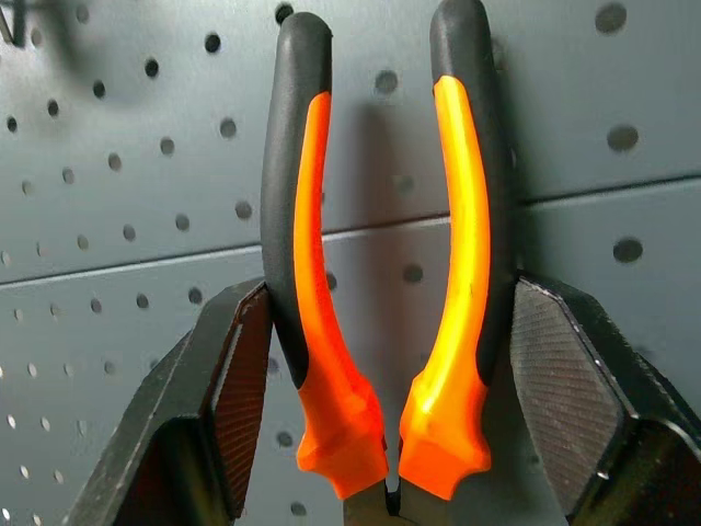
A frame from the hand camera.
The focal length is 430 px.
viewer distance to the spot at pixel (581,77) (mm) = 99
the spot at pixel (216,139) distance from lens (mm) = 136
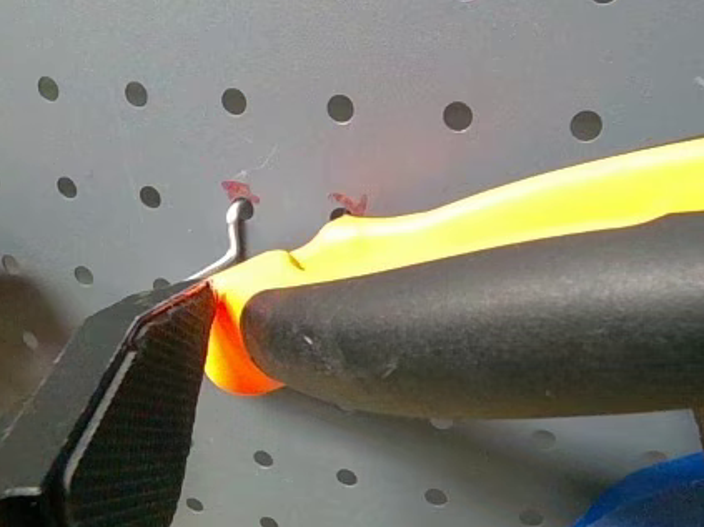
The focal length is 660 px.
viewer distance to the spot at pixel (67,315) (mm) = 158
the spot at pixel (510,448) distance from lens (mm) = 136
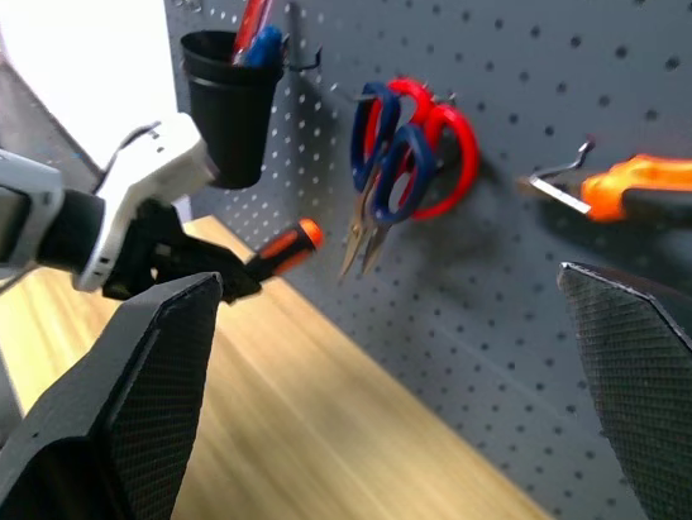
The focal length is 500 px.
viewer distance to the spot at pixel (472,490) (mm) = 394
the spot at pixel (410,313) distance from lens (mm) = 468
